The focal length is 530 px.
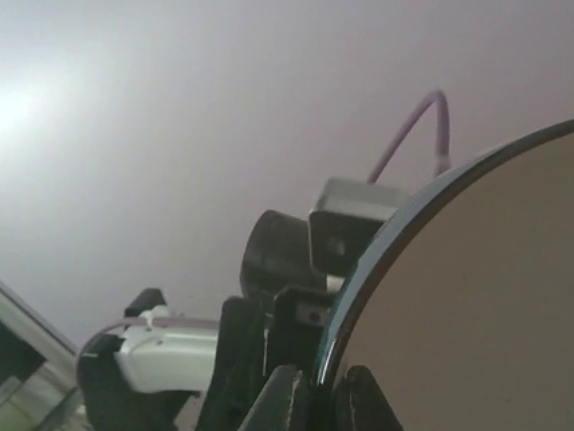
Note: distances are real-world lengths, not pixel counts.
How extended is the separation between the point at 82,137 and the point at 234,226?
0.845 ft

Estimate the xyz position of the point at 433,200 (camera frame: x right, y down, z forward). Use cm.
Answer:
(2.6, -0.3, 9.1)

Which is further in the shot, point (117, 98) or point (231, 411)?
point (117, 98)

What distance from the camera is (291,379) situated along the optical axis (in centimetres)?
8.2

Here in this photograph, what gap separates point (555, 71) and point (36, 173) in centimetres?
77.4

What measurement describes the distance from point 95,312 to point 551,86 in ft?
2.550

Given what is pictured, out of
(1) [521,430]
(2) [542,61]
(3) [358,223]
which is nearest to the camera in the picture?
(1) [521,430]

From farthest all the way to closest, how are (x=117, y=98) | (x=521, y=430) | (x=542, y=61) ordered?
(x=117, y=98)
(x=542, y=61)
(x=521, y=430)

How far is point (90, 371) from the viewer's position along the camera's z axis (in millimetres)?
457

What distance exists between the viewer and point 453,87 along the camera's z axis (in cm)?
73.3

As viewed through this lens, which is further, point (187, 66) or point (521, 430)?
point (187, 66)

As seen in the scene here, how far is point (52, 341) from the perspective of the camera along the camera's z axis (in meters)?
0.876

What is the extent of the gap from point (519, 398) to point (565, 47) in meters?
0.723

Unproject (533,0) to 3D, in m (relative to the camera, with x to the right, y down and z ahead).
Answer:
(0.336, -0.293, 0.691)

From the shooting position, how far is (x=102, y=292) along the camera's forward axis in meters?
0.861

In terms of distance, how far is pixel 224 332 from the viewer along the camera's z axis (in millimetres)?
241

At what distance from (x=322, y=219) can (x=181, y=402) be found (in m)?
0.339

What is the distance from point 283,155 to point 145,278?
29.4 centimetres

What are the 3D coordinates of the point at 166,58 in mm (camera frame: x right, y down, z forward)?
(-168, -222, 750)

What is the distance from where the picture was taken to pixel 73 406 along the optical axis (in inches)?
39.78

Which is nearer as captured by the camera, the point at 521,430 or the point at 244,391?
the point at 521,430

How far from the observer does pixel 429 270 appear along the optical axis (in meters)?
0.110

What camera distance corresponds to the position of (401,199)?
221mm
